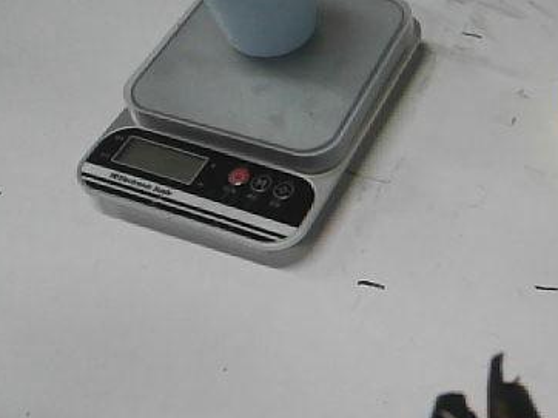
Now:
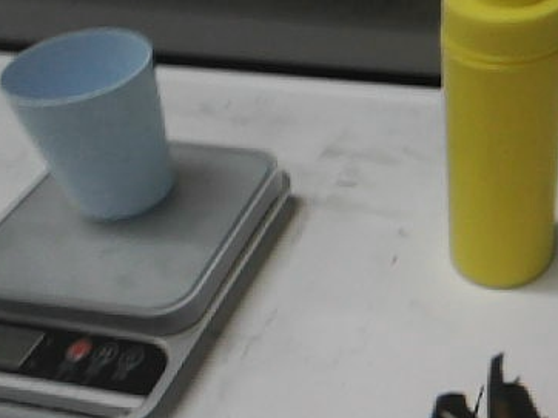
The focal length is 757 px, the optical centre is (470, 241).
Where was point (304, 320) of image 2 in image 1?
[428, 170]
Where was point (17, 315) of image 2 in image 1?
[185, 138]
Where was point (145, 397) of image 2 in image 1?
[297, 227]
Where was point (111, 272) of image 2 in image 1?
[265, 109]
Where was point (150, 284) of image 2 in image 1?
[299, 126]
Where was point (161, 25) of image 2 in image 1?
out of view
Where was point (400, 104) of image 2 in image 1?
out of view
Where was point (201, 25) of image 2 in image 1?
out of view
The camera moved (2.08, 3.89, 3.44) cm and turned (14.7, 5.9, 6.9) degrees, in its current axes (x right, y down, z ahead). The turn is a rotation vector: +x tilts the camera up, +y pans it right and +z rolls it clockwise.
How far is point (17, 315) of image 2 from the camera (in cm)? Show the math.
Match in image 1: (185, 138)
Lens distortion: too large to triangulate
Depth by eye ~ 40.2 cm
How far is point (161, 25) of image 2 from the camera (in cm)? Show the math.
Match in image 1: out of view, so can't triangulate
Depth by eye ~ 63.1 cm
